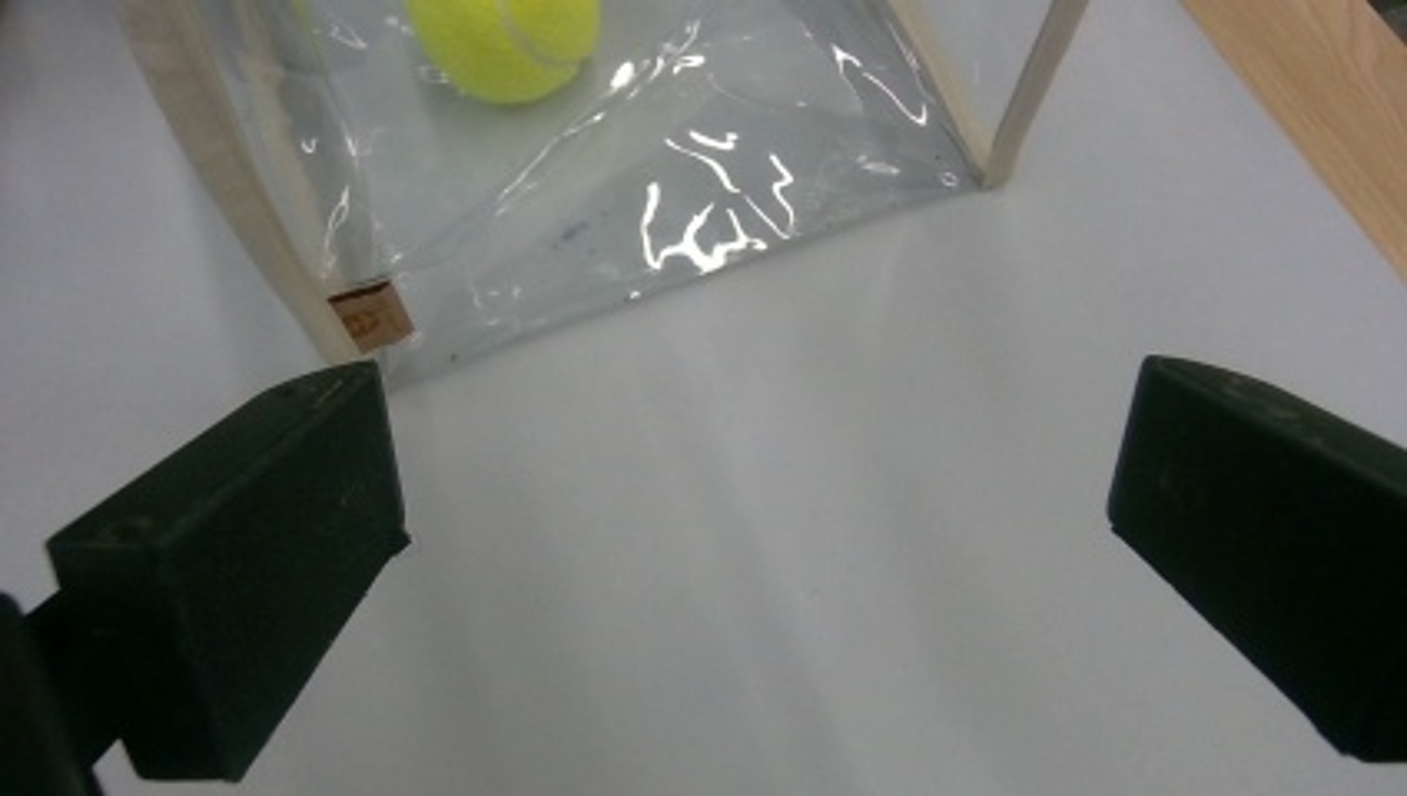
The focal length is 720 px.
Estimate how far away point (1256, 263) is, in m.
0.27
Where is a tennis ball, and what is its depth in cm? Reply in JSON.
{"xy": [509, 48], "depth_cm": 25.3}
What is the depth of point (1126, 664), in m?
0.23
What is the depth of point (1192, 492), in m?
0.08
